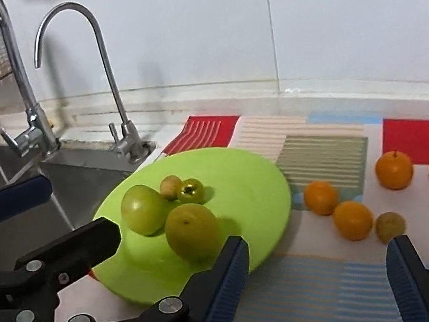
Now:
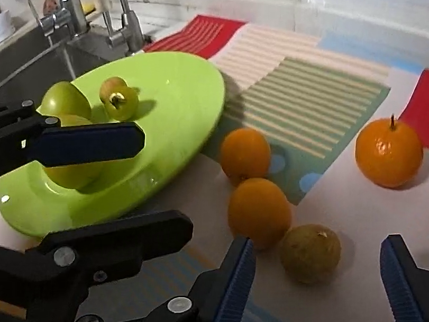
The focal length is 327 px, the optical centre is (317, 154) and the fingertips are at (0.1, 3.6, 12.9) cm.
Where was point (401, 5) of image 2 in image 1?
[357, 80]
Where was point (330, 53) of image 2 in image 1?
[317, 125]
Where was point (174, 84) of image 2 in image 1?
[219, 171]
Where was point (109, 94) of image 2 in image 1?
[176, 188]
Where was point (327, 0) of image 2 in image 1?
[301, 88]
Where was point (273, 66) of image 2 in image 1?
[282, 144]
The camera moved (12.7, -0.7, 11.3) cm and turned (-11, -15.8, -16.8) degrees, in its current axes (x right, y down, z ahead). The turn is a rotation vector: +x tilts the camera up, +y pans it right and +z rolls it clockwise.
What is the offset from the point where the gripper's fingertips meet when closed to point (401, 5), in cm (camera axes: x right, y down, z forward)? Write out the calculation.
Match in image 1: (357, 80)
Lens distortion: too large to triangulate
Depth ~ 26.5 cm
Right of the camera ~ 7.6 cm
Down from the camera ~ -13.5 cm
Offset = (right, down, depth) - fingertips = (7.6, -13.5, 26.5) - (0.1, 3.6, 12.9) = (7.5, -17.1, 13.6) cm
Is that point where the fingertips would close? no
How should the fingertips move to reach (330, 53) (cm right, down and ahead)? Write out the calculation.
Match in image 1: (317, 125)
Lens distortion: small
Corrected for the turn = (317, 125) rotated by (11, 15.8, 16.8) degrees = (429, 73)
Disparity in x = 429 - 330 = 99 px
Pixels from centre = 429 - 317 = 112 px
Depth = (focal length * move right - pixels from centre * move ahead) / disparity = (327 * 12.7 - 112 * 11.3) / 99 = (4152.9 - 1265.6) / 99 = 2887.3 / 99 = 29.2 cm
Right of the camera ~ 1.2 cm
Down from the camera ~ -9.4 cm
Offset = (right, down, depth) - fingertips = (1.2, -9.4, 29.2) - (0.1, 3.6, 12.9) = (1.1, -13.0, 16.3) cm
Is that point where the fingertips would close? no
